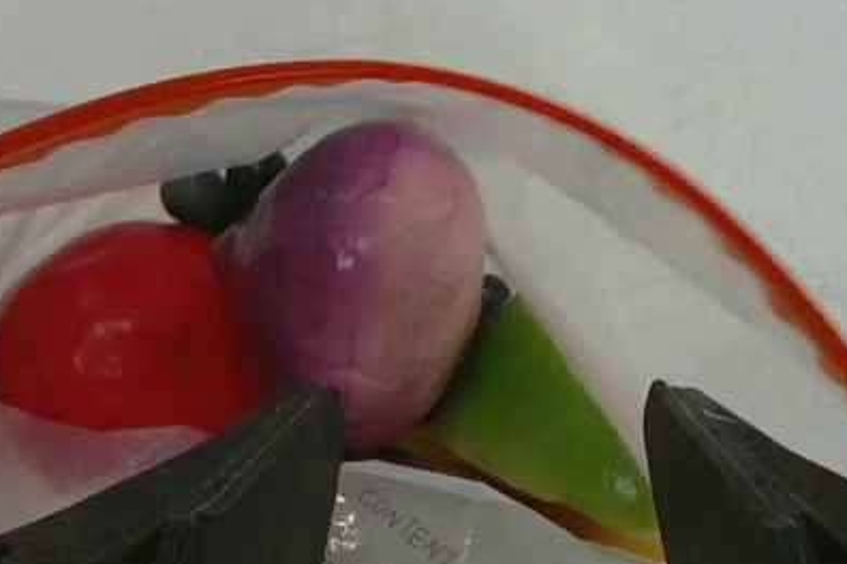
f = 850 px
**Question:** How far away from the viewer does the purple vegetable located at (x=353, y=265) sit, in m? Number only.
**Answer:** 0.176

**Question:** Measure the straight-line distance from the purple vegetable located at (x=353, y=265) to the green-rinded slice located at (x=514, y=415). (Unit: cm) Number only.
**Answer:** 5.1

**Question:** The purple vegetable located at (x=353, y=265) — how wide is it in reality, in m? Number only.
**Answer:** 0.067

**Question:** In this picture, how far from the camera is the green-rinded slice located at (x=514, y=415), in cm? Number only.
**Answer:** 19.4

